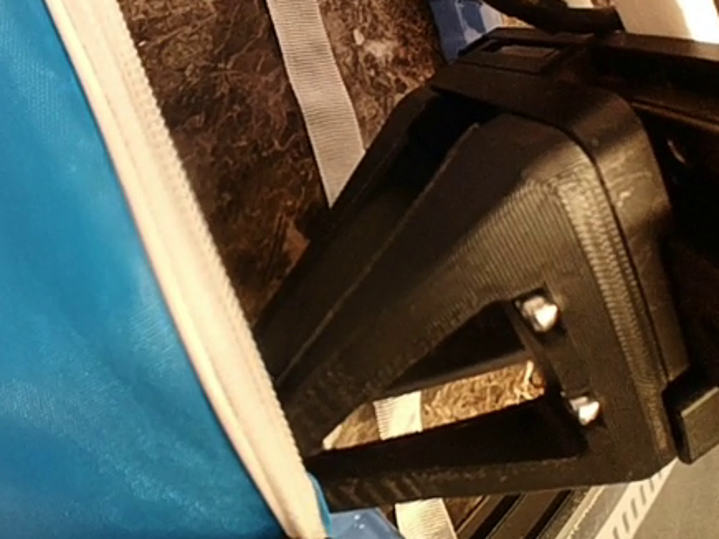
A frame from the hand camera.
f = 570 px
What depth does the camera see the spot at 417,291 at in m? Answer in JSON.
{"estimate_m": 0.075}
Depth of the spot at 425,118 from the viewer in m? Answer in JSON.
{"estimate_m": 0.106}
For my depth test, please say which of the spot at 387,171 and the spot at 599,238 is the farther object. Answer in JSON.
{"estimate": "spot at 387,171"}
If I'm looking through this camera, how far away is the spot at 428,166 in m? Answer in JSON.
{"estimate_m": 0.107}
